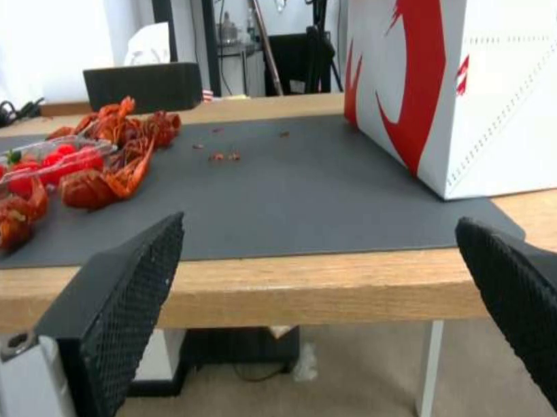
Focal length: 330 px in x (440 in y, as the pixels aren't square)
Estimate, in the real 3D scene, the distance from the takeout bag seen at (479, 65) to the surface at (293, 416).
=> Roughly 101.9 cm.
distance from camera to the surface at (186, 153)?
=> Roughly 46.5 cm.
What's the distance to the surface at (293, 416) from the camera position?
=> Roughly 107.1 cm.
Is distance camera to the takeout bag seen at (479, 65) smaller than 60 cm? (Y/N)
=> Y.
